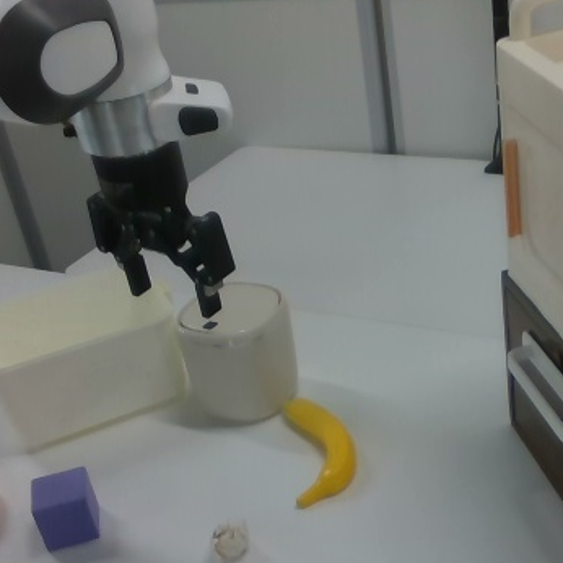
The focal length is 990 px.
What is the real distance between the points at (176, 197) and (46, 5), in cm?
20.5
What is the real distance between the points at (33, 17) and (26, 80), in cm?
4.3
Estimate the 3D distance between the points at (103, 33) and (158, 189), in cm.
15.2
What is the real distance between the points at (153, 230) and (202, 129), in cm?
10.5
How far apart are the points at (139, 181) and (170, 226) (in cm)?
5.3
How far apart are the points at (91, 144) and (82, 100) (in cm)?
8.5
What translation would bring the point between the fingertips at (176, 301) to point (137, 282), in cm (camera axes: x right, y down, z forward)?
-4.0, -2.0, 1.1
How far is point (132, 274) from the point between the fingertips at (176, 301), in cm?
5.1
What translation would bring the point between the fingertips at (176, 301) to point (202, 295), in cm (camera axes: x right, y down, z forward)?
3.2, -0.3, -4.6
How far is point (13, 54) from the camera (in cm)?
67.9
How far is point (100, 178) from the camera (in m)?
0.849
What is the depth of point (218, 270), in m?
0.878
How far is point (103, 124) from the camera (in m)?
0.795
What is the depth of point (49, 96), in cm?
70.3
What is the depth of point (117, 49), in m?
0.740
